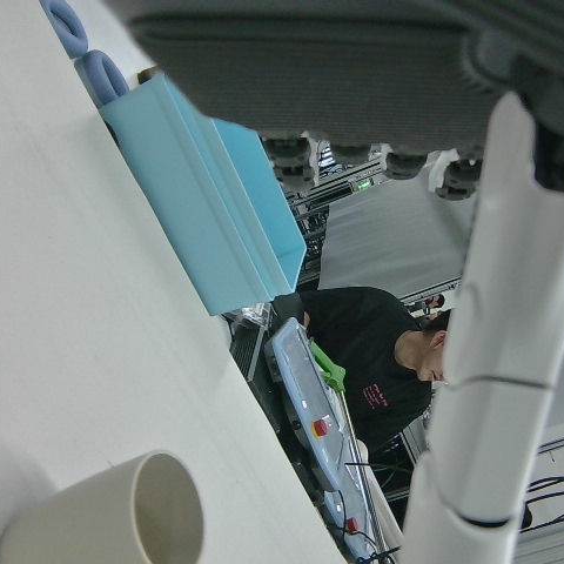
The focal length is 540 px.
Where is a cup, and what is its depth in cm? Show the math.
Pixel: (115, 517)
Edge pixels: (32, 508), (202, 508)
Size in pixels = 202 − 32 = 170 px
Physical size ≈ 10.4 cm
Depth = focal length × physical size ÷ size in pixels = 540 × 10.4 ÷ 170 = 33.0 cm
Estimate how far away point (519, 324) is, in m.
0.08
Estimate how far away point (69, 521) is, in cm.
31.5
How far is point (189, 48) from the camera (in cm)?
7.7
